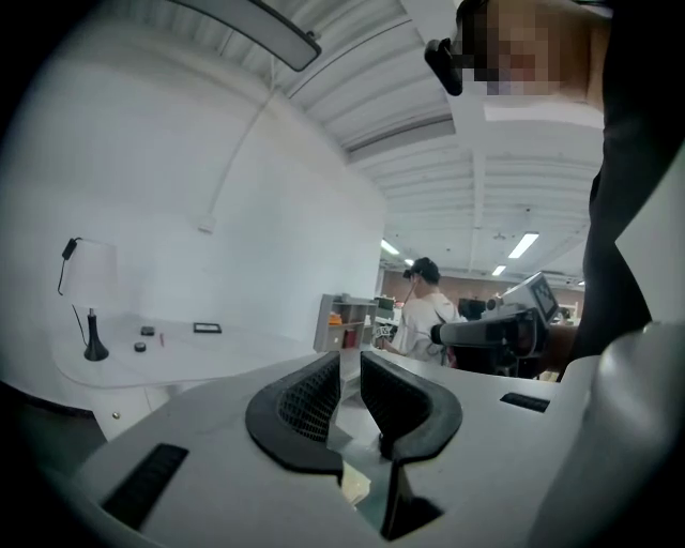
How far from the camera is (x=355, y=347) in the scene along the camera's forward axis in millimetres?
1821

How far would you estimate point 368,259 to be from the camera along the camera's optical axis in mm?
2023

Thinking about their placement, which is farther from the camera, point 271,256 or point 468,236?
point 468,236

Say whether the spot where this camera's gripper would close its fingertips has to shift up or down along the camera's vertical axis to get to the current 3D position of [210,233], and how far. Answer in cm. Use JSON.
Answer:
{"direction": "up", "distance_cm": 28.9}

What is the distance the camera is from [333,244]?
5.002 feet

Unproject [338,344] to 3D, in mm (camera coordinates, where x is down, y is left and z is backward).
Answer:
(754, 60, -1675)

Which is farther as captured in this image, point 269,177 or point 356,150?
point 356,150

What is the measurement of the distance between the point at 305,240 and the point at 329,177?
681 mm

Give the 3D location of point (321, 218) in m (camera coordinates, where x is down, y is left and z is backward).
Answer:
(-0.498, 0.201, -1.385)

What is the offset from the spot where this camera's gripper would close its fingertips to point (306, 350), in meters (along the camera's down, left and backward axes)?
(0.361, 0.213, -0.714)

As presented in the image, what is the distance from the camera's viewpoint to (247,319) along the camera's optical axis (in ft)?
3.165

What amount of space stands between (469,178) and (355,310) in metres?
2.135

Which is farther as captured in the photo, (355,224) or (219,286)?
(355,224)

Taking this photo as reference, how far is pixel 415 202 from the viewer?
228.1 centimetres

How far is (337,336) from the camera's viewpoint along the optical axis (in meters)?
1.649

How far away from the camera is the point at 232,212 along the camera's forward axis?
839 mm

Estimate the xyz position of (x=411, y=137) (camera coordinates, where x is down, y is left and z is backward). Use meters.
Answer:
(-1.283, -0.626, -1.176)

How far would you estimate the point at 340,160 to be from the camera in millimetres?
1494

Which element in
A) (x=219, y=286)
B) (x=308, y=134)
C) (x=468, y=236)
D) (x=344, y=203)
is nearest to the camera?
(x=219, y=286)

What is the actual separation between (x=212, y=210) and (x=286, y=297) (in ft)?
2.524

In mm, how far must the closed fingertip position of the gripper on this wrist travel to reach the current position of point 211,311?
1058

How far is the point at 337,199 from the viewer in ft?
4.967

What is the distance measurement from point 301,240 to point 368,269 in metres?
1.046

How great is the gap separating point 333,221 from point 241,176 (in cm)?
87.0

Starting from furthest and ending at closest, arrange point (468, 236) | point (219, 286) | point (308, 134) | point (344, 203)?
point (468, 236) > point (344, 203) > point (308, 134) > point (219, 286)

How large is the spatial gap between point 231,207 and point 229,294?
0.540 m

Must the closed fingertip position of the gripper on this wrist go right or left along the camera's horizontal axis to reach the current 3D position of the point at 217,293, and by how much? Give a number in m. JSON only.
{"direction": "left", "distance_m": 0.760}
